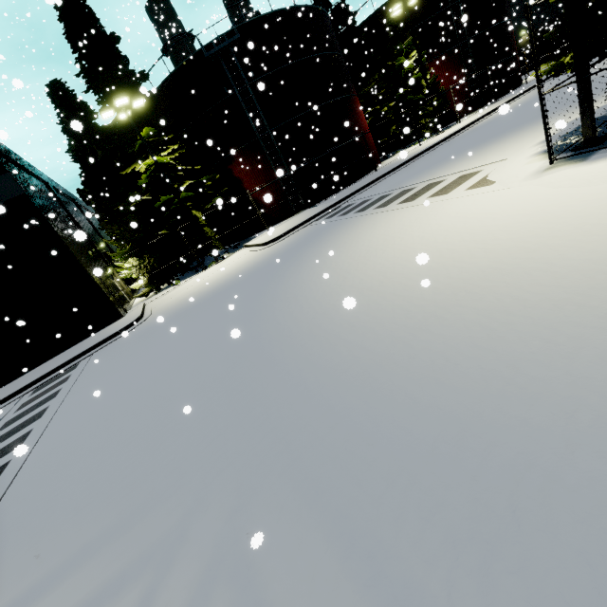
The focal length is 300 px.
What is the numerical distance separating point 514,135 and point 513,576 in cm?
1532

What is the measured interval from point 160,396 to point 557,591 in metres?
6.17

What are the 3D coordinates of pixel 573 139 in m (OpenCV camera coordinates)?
(6.91, -4.19, 7.77)

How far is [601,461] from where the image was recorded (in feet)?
6.47

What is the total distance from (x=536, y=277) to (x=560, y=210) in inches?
88.3

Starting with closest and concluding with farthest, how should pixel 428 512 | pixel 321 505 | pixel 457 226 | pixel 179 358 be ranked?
pixel 428 512 → pixel 321 505 → pixel 457 226 → pixel 179 358

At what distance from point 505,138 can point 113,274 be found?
88.0 ft

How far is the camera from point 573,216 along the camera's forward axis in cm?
474

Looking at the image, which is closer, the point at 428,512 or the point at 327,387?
the point at 428,512

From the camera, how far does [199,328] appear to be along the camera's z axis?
357 inches

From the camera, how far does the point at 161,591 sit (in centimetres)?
258

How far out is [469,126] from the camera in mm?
21469

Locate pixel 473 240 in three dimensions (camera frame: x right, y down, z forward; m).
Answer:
(3.17, -1.18, 5.66)

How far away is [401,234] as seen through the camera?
7.90 metres

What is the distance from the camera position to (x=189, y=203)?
20500mm

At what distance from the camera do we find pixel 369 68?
28.4 m

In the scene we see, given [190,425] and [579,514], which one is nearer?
[579,514]

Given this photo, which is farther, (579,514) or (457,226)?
(457,226)

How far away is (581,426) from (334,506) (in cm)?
196

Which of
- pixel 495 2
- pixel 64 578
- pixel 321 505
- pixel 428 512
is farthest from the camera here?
pixel 495 2

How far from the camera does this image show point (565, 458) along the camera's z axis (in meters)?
2.08

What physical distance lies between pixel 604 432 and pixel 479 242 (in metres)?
4.08

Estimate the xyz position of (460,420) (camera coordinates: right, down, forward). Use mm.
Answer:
(1380, 1030, 2668)
